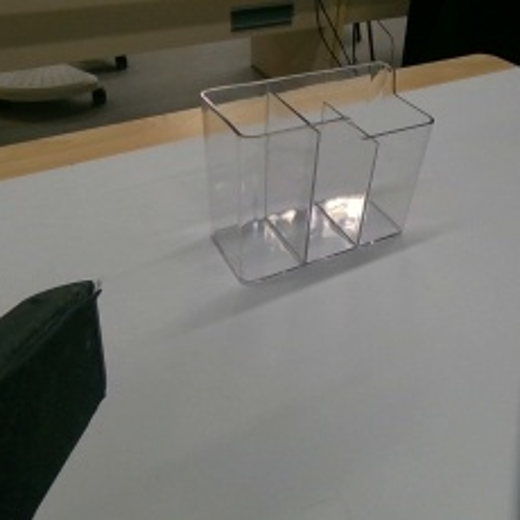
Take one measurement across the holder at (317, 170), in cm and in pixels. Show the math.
Actual size ≈ 11.6 cm
Edges: (305, 72), (334, 255)
Size in pixels = sqrt((334 - 305)^2 + (255 - 72)^2) = 185 px
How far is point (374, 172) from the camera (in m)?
0.292
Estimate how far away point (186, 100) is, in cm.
187.7
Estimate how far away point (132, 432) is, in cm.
23.0
